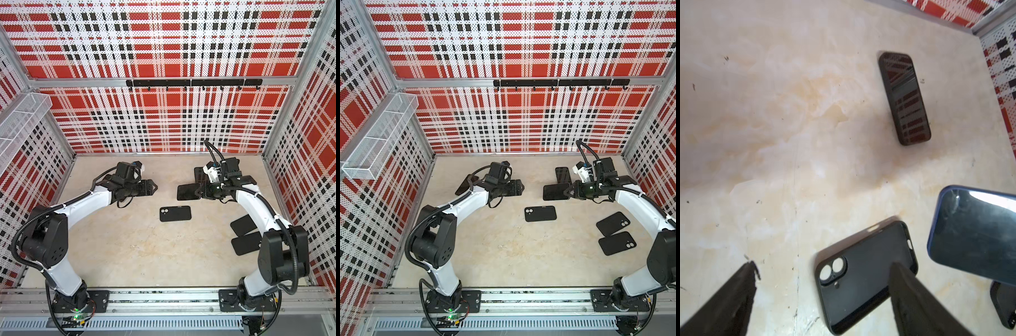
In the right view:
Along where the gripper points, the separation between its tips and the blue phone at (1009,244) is 4.4 centimeters.
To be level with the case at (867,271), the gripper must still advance 9.6 centimeters.
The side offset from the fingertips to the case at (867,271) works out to 5.8 centimeters right.
